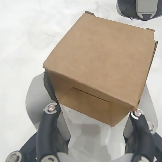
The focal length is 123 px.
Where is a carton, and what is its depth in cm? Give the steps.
Location: (101, 61)
Edges: (51, 52), (145, 82)
Apparent size = √((145 − 51)² + (82 − 52)²) = 99 px
True size ≈ 8.3 cm
Distance = focal length × true size ÷ apparent size = 123 × 8.3 ÷ 99 = 10.3 cm
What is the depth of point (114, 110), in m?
0.11
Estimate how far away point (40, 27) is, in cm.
22.3
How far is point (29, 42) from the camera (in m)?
0.20
